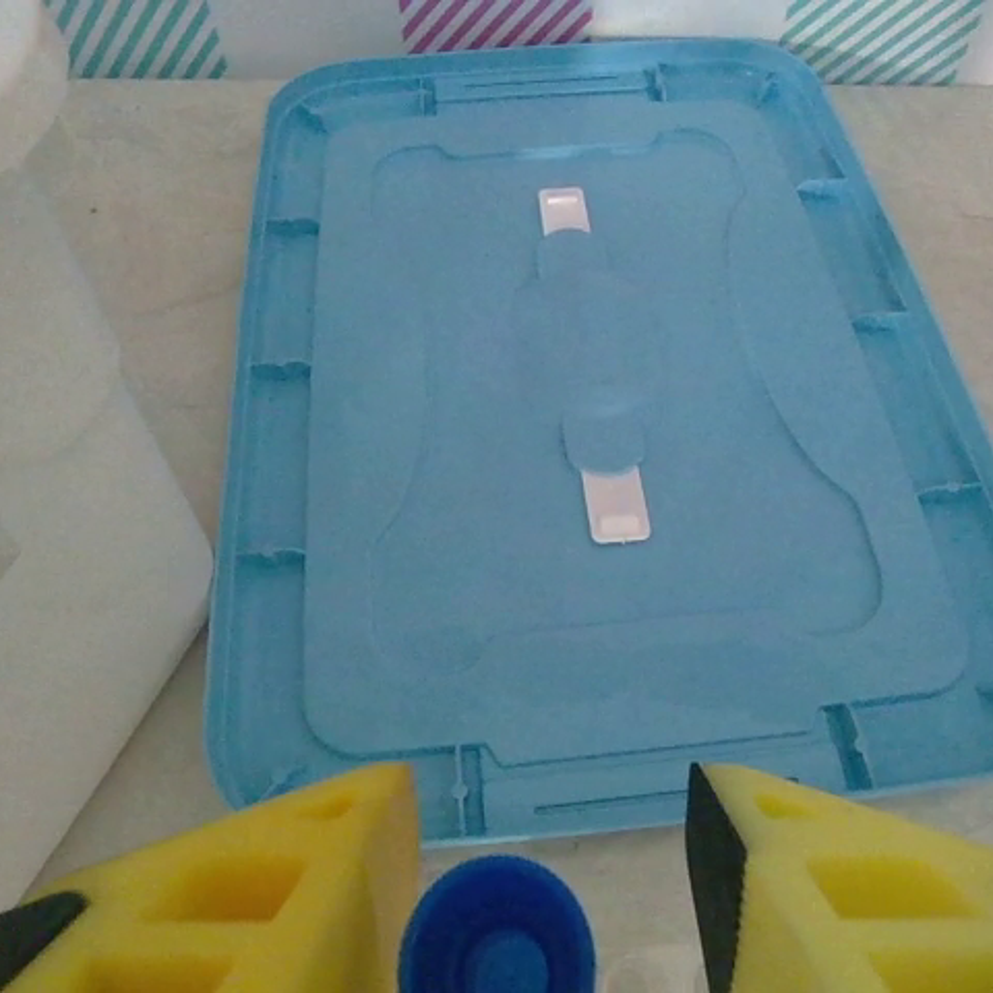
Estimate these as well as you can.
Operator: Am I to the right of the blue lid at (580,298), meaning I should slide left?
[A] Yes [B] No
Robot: B
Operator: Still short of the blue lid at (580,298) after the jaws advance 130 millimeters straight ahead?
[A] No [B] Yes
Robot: B
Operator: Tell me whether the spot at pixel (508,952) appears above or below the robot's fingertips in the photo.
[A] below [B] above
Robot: A
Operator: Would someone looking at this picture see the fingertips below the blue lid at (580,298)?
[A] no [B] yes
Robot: B
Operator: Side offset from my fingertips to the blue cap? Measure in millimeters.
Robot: left by 5 millimeters
